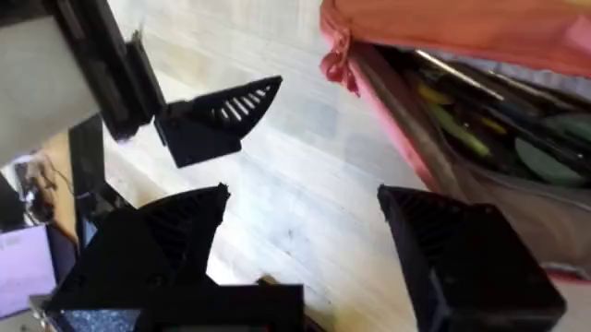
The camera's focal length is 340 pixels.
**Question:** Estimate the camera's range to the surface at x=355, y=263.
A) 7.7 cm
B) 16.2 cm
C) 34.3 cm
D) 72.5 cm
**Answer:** C)

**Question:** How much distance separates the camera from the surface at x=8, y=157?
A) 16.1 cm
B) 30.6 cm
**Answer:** A)

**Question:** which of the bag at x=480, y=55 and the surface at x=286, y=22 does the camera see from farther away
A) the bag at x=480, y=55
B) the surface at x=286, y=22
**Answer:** B)

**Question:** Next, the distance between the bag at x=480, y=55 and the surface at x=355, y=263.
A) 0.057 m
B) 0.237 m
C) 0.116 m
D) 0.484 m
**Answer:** B)

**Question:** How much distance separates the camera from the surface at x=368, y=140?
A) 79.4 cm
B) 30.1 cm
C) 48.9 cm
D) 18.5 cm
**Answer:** B)

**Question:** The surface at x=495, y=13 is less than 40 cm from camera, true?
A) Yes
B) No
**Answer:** A)

